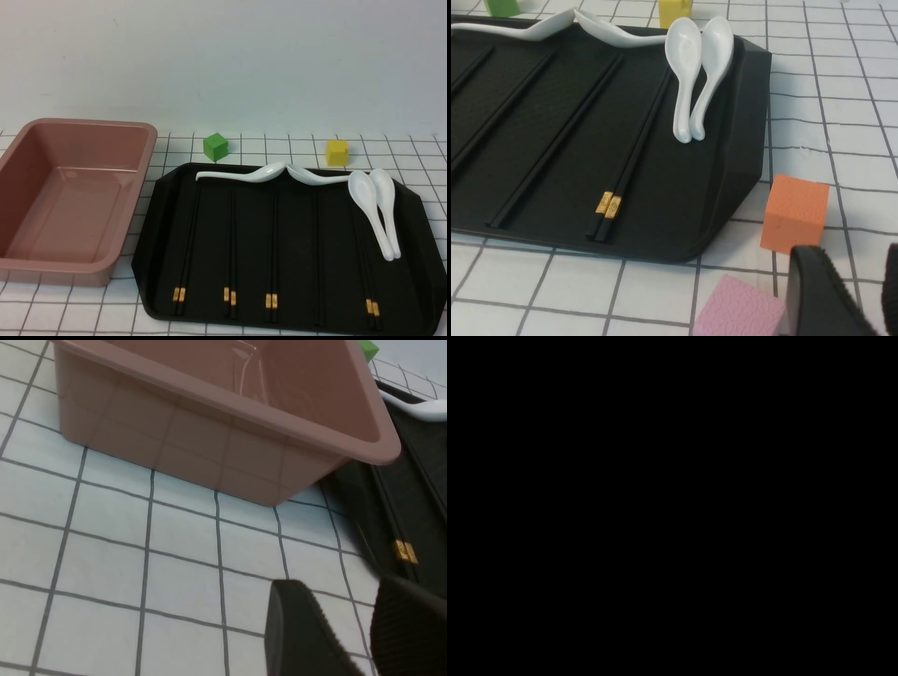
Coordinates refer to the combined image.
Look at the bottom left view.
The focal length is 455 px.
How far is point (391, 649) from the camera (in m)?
0.105
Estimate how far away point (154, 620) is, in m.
0.240
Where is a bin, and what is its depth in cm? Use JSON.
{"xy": [222, 408], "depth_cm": 24.9}
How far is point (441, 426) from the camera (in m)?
0.542
